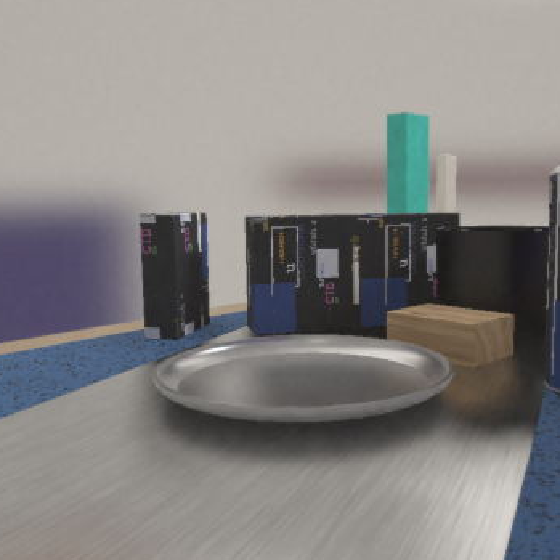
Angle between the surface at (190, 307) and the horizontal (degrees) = 90°
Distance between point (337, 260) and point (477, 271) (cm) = 11.8cm
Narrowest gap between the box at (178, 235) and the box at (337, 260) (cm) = 3.8cm
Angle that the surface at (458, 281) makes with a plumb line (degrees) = 2°
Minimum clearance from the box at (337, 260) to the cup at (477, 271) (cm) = 1.5cm
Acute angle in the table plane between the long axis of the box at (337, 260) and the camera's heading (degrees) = 76°
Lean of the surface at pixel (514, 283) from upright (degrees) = 2°
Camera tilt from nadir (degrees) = 83°
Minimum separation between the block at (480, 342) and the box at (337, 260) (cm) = 6.3cm
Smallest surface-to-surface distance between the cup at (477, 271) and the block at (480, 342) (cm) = 0.7cm
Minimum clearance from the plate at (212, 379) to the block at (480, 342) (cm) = 1.8cm
